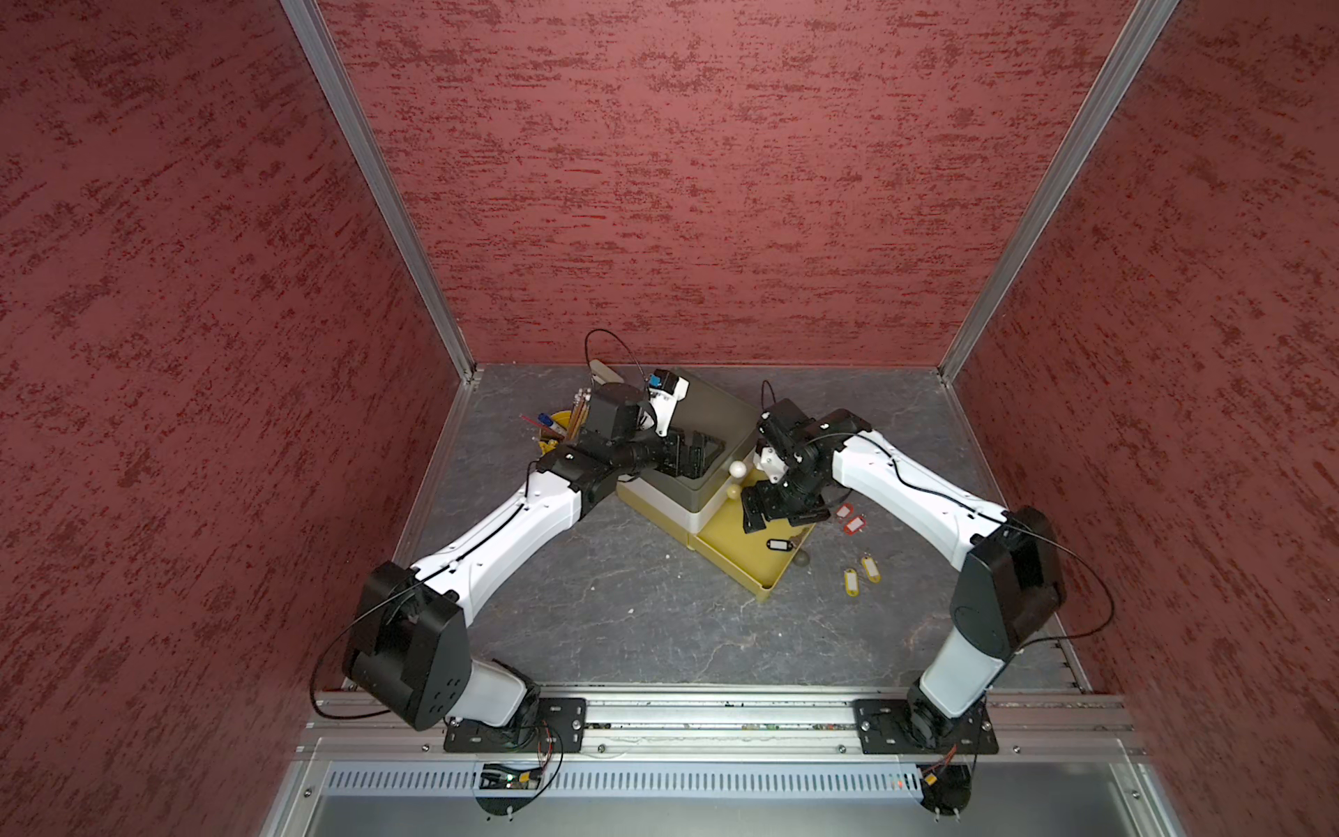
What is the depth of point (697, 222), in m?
0.976
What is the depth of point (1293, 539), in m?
0.562
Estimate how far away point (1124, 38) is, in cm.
74.3
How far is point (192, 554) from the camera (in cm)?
57.3
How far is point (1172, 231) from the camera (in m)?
0.702
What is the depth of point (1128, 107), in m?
0.776
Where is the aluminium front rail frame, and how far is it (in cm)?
(639, 743), 74.4 cm
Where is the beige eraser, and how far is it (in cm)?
(598, 370), 118.4 cm
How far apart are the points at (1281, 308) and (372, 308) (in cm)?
128.2
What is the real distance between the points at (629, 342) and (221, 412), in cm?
76.5
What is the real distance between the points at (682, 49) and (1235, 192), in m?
0.745
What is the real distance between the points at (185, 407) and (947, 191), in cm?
117.3
